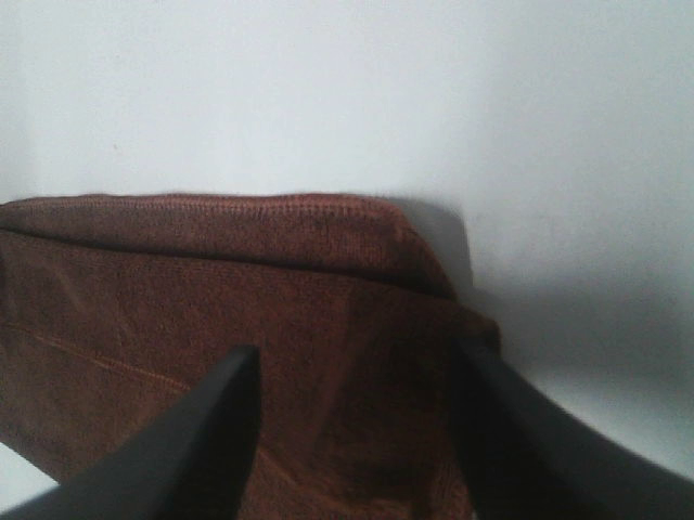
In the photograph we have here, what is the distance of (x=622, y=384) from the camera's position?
122mm

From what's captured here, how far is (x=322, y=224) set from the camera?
0.144 meters

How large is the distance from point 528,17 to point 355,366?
3.67 inches

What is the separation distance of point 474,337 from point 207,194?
11.6 cm

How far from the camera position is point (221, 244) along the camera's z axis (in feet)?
0.564

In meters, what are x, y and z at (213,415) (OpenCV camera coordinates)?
(-0.022, 0.028, 0.088)

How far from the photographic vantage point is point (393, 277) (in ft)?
0.439

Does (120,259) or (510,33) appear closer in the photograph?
(510,33)

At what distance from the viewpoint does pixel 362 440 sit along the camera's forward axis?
0.140 metres

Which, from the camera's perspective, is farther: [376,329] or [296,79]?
[296,79]

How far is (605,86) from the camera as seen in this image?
0.372ft

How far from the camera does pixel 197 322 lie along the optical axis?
0.591 feet

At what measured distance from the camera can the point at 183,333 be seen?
0.186m

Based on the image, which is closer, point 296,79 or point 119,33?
point 296,79

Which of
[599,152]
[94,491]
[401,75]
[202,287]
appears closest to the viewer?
[94,491]

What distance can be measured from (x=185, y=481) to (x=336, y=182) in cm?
10.5

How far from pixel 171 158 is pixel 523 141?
135 mm

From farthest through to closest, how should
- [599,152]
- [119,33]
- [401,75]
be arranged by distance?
[119,33] > [401,75] > [599,152]

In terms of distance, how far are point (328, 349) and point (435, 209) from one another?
47 millimetres

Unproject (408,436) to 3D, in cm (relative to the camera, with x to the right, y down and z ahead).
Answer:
(1.5, 4.8, 13.3)

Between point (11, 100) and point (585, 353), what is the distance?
295 millimetres

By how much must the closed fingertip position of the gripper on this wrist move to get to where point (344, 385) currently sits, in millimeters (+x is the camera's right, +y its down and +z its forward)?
(-1, 6, 21)

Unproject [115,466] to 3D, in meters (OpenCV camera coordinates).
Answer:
(-0.031, 0.031, 0.074)

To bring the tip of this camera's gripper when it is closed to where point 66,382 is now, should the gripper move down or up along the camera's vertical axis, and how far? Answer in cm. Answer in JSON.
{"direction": "down", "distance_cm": 3.7}

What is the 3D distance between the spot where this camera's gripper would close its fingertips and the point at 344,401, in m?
0.024

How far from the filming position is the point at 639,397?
12.0 centimetres

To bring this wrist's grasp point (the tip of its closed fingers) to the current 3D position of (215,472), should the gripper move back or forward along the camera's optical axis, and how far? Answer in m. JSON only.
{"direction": "back", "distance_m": 0.033}
